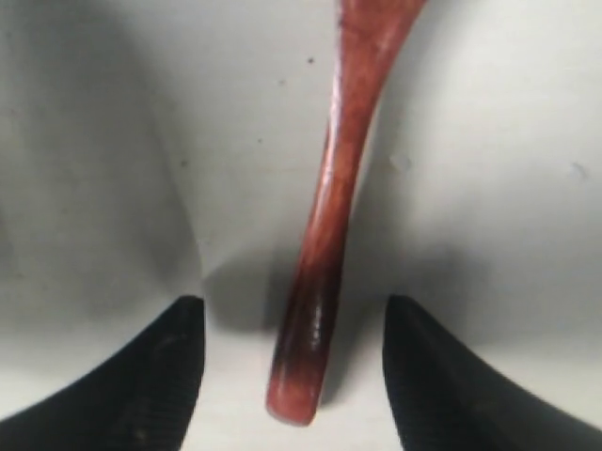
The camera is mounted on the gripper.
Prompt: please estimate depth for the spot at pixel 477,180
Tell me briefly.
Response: Looks like 10.4cm.

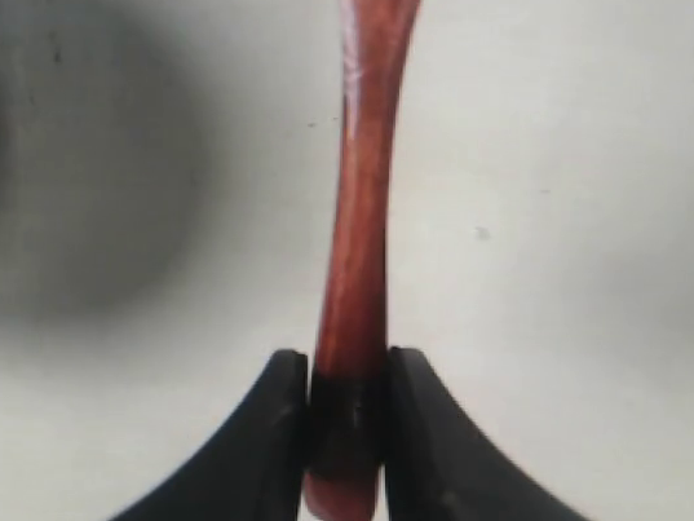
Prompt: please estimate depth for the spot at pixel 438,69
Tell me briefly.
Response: Looks like 17.8cm.

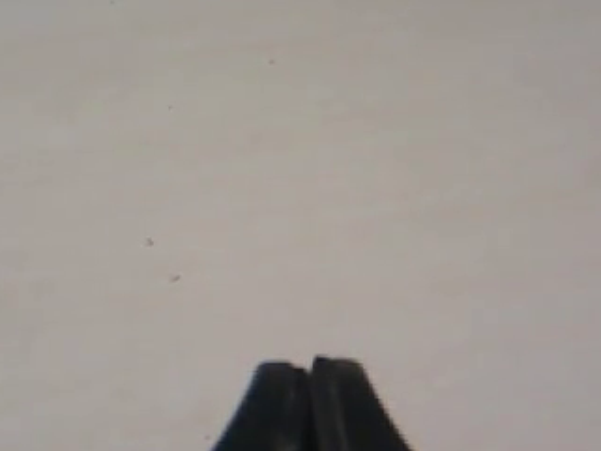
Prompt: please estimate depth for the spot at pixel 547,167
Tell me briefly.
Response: Looks like 39.3cm.

